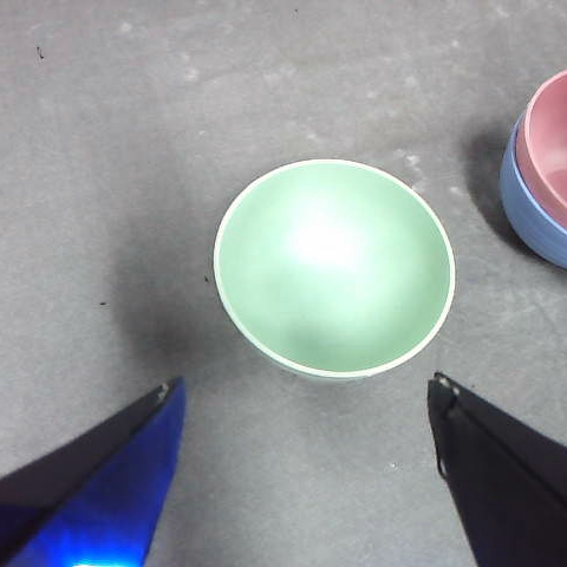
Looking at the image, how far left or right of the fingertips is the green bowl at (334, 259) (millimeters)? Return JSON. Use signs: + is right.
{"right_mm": 21}

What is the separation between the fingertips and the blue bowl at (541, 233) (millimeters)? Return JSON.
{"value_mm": 304}

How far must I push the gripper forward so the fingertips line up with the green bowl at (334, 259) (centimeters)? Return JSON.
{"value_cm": 27.7}

